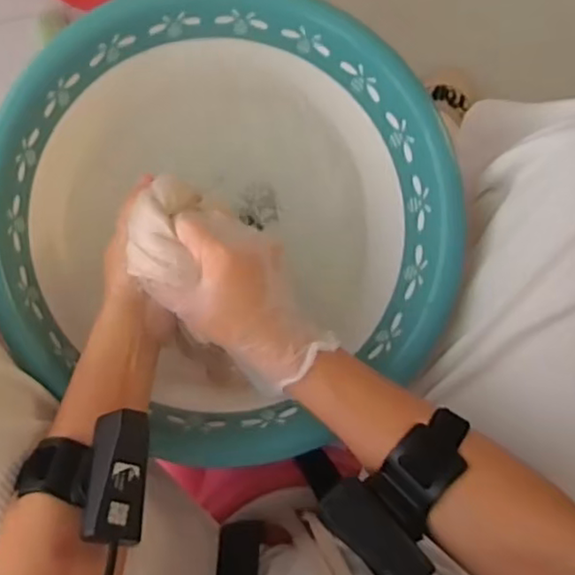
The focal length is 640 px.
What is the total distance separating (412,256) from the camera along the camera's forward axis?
21.65 inches

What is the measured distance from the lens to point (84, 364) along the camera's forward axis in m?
0.434

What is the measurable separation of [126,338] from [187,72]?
280 millimetres

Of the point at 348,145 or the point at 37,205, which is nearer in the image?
the point at 37,205

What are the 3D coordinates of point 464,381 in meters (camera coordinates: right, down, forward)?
(0.123, 0.065, 0.506)

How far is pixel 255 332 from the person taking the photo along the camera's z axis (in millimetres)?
441

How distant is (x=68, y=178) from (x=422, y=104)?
1.026ft

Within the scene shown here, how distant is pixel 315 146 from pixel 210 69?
124 millimetres

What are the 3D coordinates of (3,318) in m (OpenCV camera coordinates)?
(-0.211, 0.022, 0.450)

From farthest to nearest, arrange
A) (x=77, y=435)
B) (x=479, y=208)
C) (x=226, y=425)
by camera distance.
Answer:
(x=479, y=208)
(x=226, y=425)
(x=77, y=435)

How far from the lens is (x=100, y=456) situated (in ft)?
1.220

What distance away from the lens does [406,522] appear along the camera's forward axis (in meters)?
0.418

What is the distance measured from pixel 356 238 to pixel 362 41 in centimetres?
18.2

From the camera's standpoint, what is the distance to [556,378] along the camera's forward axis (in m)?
0.480

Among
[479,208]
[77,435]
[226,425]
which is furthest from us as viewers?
[479,208]

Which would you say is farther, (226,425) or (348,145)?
(348,145)

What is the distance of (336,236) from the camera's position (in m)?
0.624

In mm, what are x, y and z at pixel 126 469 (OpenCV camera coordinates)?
(-94, 101, 368)

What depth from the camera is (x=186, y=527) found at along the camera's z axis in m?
0.486

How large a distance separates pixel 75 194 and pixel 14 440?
250mm

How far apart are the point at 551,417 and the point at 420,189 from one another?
19.0 cm

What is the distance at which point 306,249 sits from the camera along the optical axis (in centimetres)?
64.0
